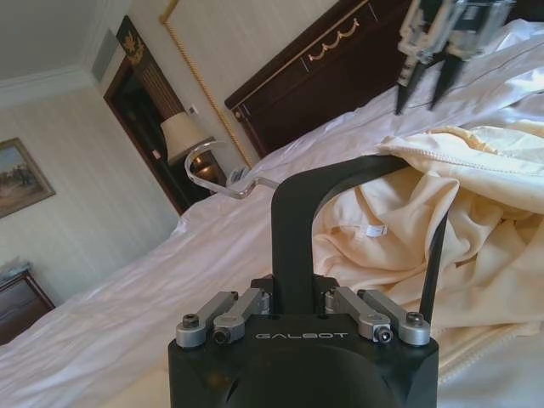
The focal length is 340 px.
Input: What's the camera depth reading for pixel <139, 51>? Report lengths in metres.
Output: ~2.92m
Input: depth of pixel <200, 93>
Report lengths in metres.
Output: ~2.75m
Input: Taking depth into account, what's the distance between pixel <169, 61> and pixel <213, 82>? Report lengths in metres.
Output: ~0.51m
